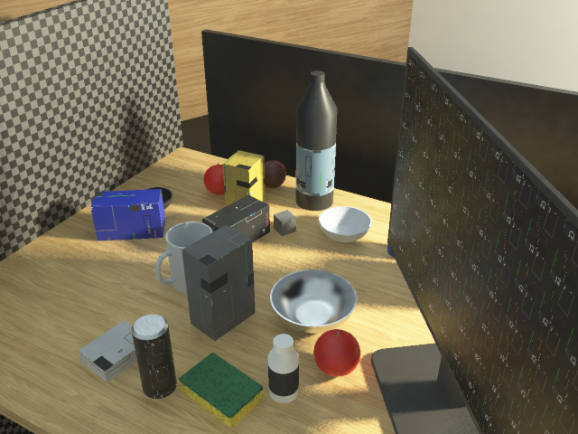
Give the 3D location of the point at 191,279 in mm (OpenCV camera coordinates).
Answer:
(-162, 104, 1011)

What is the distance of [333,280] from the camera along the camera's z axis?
1.131m

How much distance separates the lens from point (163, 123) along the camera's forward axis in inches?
62.28

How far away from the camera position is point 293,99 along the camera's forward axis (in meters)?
1.610

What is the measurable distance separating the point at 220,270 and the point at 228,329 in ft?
0.442

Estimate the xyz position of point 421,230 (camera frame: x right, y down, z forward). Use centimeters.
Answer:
(20.5, 2.0, 94.4)

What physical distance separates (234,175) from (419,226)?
0.520 meters

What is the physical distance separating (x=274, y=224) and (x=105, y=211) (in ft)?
1.168

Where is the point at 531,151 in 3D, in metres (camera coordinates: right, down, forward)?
(0.544, -0.147, 1.364)

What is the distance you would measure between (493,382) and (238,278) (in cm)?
45.6

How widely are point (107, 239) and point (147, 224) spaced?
0.306 ft

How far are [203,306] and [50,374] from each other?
268 millimetres

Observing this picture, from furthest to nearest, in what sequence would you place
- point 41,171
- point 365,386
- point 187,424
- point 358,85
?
point 358,85 → point 41,171 → point 365,386 → point 187,424

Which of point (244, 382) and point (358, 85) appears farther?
point (358, 85)

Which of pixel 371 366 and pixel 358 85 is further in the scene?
pixel 358 85

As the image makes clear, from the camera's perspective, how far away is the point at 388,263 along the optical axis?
1.229 m

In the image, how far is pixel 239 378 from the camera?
3.086 ft

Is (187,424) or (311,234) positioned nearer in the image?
(187,424)

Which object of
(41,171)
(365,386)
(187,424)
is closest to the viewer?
(187,424)

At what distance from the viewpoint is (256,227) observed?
1.279m

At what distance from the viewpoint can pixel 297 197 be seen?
4.612 feet

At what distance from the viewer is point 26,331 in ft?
3.503

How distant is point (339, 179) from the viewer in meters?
1.663
